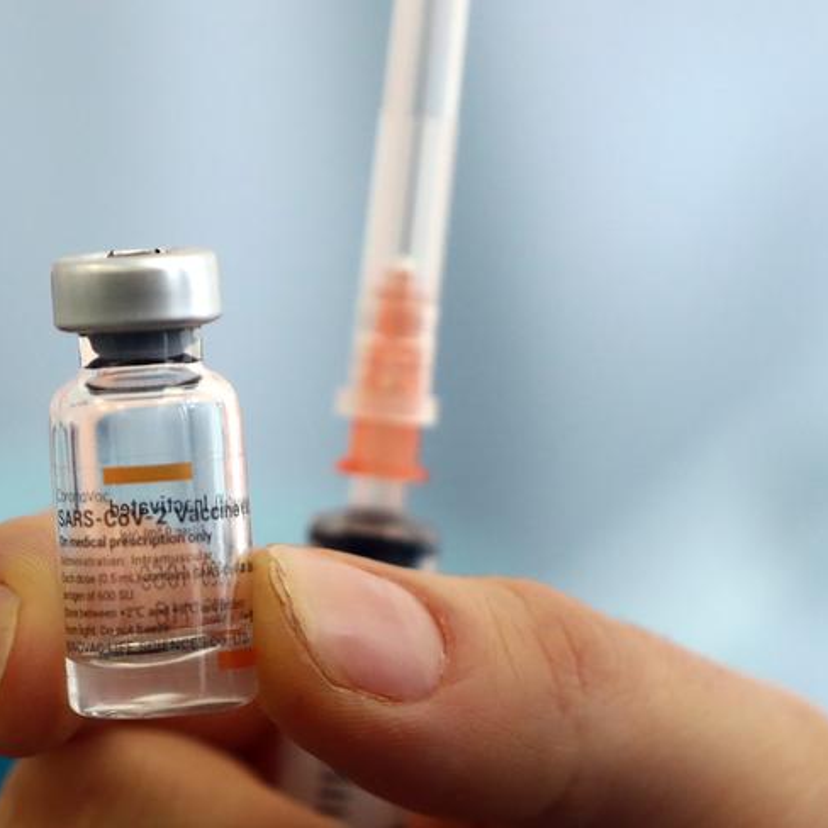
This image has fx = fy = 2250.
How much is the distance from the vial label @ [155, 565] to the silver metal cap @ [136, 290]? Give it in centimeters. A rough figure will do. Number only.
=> 2
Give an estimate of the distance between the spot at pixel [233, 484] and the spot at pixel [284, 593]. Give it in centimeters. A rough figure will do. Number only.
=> 1
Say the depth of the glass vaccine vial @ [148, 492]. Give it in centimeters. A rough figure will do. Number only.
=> 18
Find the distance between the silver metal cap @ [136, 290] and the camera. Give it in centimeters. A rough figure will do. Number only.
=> 18
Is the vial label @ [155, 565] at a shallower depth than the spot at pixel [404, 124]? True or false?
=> true
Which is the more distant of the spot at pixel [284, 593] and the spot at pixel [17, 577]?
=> spot at pixel [17, 577]
